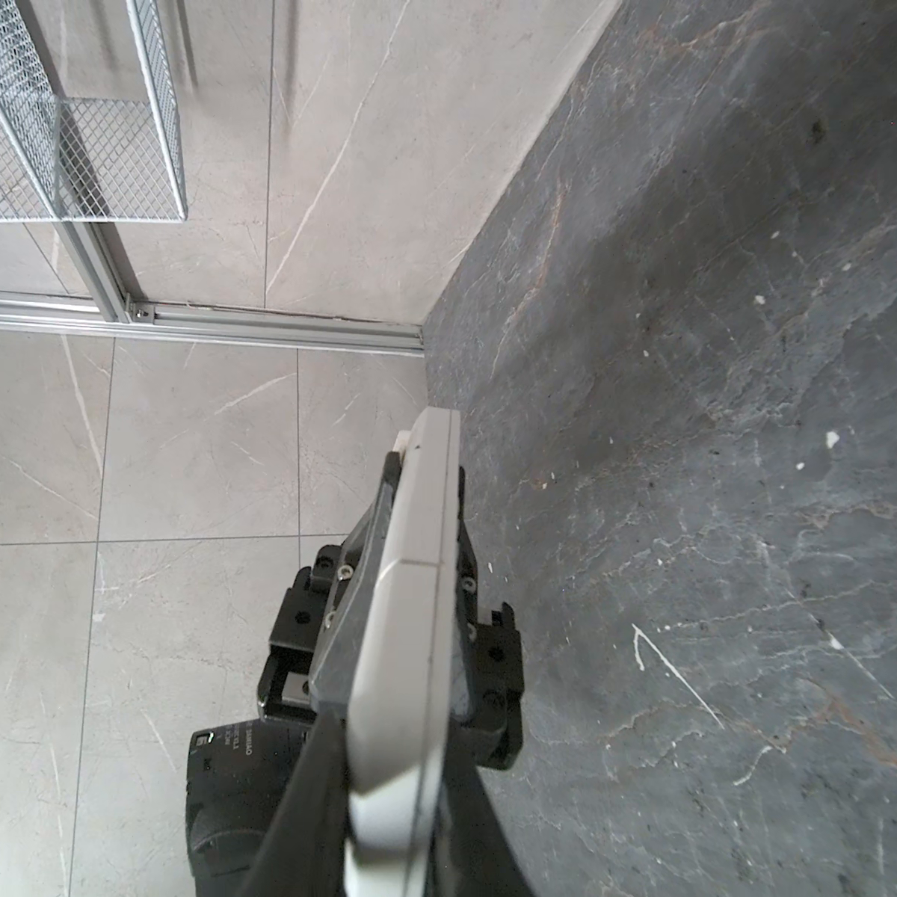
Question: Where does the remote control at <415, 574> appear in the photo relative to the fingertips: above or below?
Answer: Above.

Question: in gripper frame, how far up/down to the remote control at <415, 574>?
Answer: Up 2.4 centimeters.

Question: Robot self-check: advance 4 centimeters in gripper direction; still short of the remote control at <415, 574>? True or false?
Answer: False.

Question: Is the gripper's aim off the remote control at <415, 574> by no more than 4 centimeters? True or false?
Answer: True.

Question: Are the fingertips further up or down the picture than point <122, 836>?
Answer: Up.

